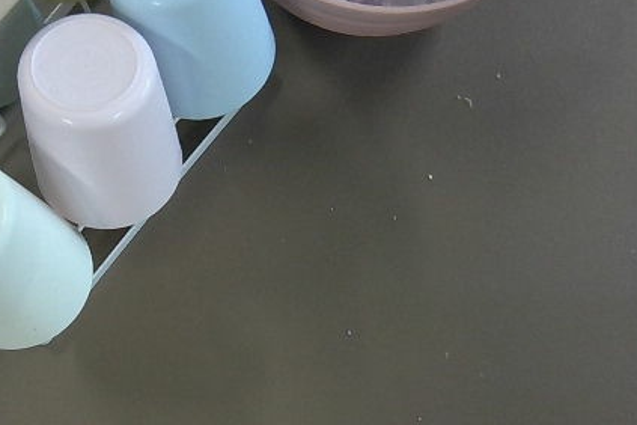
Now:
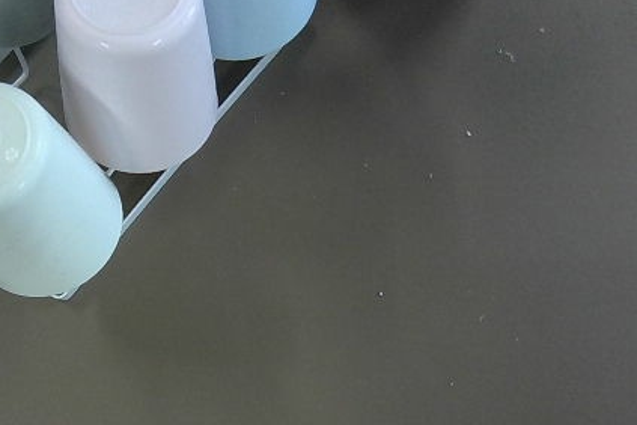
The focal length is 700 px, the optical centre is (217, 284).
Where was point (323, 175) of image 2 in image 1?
[290, 220]
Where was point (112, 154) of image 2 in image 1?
[80, 213]
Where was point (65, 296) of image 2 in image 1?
[42, 345]
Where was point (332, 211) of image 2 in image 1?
[300, 255]
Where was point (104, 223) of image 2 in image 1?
[74, 279]
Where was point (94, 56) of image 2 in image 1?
[56, 130]
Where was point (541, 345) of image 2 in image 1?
[505, 381]
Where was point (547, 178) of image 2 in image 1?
[507, 218]
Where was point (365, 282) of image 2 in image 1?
[333, 323]
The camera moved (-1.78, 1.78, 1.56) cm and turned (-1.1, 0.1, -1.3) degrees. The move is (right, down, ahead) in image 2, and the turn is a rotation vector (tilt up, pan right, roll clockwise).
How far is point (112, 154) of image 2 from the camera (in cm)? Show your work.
In image 1: (80, 213)
Lens distortion: small
With the camera's turn undone = (80, 213) rotated by (1.1, -0.1, 1.3) degrees = (80, 196)
Disparity in y = 196 - 154 = 42 px
Pixels from centre = 196 - 284 = -88 px
Depth = (focal length · move down - pixels from centre · move ahead) / disparity = (700 · 1.78 - (-88) · 1.56) / 42 = (1246 - (-137.28)) / 42 = 1383.28 / 42 = 32.9 cm
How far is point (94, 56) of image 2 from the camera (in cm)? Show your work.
In image 1: (56, 130)
Lens distortion: small
With the camera's turn undone = (56, 130) rotated by (1.1, -0.1, 1.3) degrees = (58, 112)
Disparity in y = 112 - 56 = 56 px
Pixels from centre = 112 - 284 = -172 px
Depth = (focal length · move down - pixels from centre · move ahead) / disparity = (700 · 1.78 - (-172) · 1.56) / 56 = (1246 - (-268.32)) / 56 = 1514.32 / 56 = 27.0 cm
